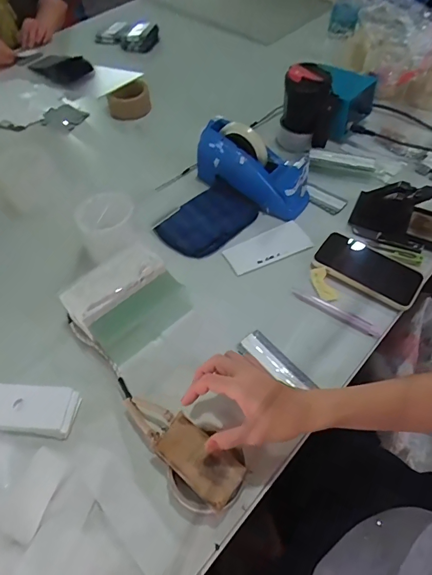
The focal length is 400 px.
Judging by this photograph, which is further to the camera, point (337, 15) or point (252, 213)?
point (337, 15)

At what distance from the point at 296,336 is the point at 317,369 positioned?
0.186 feet

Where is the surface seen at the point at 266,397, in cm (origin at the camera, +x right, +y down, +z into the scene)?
(5.4, 11.8, 42.5)

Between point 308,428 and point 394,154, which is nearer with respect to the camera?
point 308,428

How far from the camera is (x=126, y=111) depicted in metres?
0.910

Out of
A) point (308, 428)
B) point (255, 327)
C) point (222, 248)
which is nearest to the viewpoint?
point (308, 428)

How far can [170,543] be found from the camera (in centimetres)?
43.0

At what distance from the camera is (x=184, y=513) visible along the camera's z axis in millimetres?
447

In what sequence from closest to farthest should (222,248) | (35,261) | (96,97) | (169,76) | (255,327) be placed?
(255,327) < (222,248) < (35,261) < (96,97) < (169,76)

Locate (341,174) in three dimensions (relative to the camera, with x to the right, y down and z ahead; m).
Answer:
(0.242, -0.219, 0.769)

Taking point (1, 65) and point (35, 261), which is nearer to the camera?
point (35, 261)

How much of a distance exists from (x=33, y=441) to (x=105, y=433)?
8.8cm

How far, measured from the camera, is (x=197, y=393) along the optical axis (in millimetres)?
440

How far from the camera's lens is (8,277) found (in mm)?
729

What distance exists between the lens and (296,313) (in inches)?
23.69

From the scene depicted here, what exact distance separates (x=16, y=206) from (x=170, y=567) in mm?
624

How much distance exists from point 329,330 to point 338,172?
347 mm

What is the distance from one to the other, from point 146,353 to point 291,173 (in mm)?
369

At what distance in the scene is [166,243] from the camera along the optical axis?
27.09 inches

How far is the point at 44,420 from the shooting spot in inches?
19.77

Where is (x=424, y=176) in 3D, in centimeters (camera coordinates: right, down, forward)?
(41.7, -22.3, 79.7)

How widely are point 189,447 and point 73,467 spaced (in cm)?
13.9

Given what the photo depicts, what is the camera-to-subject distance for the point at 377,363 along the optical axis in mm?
917
